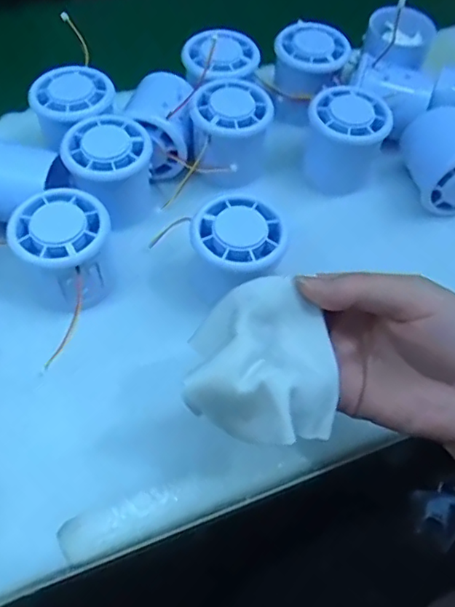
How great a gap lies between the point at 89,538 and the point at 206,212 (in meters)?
0.185

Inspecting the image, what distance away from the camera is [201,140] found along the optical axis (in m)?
0.380

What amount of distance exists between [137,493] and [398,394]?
14.6cm

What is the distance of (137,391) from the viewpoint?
33.1 centimetres

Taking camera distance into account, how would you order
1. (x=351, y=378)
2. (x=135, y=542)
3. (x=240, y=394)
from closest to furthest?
(x=240, y=394)
(x=351, y=378)
(x=135, y=542)

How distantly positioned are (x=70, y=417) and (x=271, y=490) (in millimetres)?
119

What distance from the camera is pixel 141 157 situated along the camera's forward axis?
354 mm

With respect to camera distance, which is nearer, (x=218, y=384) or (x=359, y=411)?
(x=218, y=384)

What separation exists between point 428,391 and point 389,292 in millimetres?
49

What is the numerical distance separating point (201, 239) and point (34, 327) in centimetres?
12.0

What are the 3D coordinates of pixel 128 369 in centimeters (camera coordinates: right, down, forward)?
(-5.9, 3.9, 33.7)

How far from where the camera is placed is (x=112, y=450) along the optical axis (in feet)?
1.023

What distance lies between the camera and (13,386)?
1.083ft

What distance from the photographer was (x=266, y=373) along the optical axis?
0.723 feet

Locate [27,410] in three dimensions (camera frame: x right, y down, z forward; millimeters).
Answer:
(-115, 61, 322)

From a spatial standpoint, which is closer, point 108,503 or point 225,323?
point 225,323

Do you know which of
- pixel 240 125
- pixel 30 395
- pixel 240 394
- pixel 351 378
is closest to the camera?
pixel 240 394

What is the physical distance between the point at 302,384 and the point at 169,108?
0.790ft

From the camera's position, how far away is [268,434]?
0.224 m

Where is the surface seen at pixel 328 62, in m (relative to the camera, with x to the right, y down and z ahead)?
(0.074, -0.177, 0.410)

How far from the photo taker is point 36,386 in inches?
12.92

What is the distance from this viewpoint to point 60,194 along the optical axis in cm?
33.1

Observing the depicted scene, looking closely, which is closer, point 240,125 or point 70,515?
point 70,515
